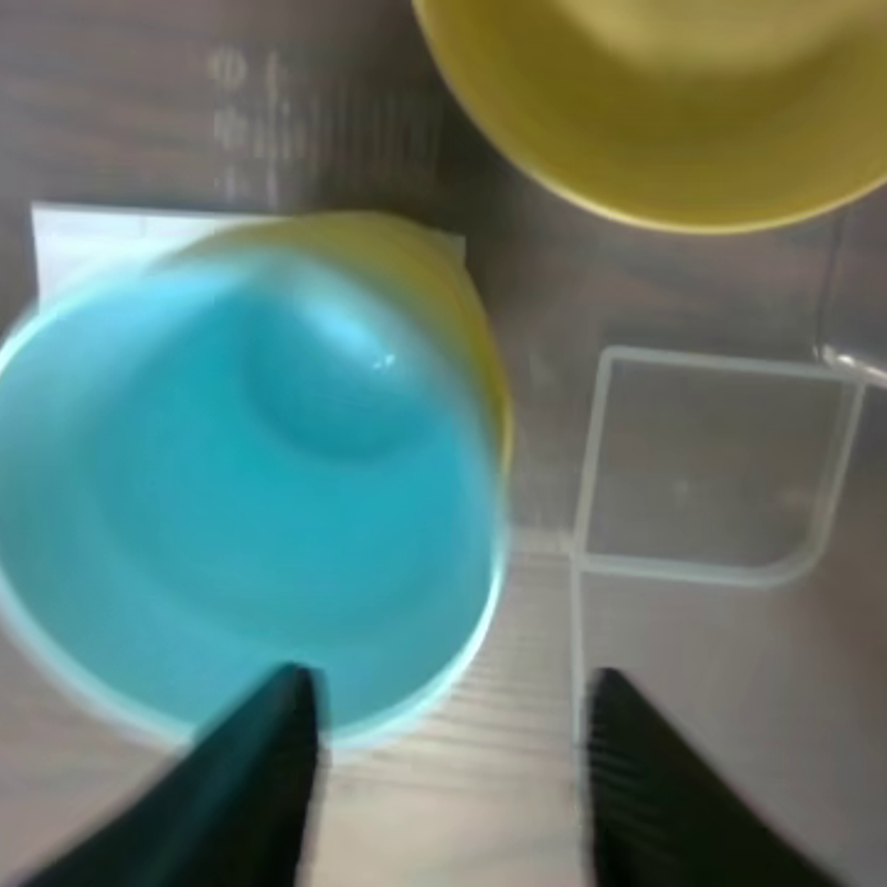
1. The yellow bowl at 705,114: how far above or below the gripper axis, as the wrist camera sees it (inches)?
2.5 inches up.
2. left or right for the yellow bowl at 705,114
Right.
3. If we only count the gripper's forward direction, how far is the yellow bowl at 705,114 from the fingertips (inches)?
5.4 inches.
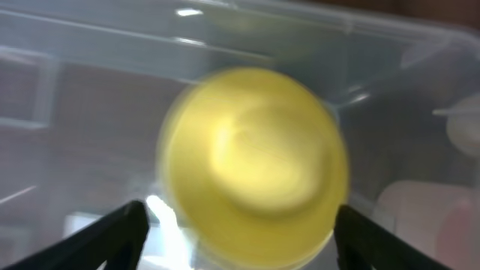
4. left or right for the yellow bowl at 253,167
Right.
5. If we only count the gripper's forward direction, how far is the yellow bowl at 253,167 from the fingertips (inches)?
3.1 inches.
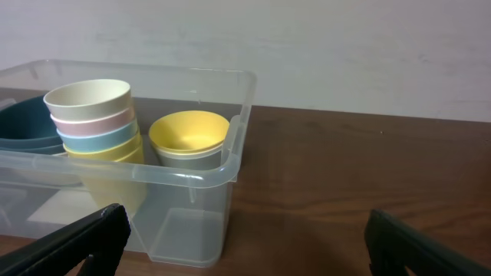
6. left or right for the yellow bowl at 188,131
Left.
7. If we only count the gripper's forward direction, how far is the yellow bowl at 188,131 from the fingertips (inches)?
11.7 inches.
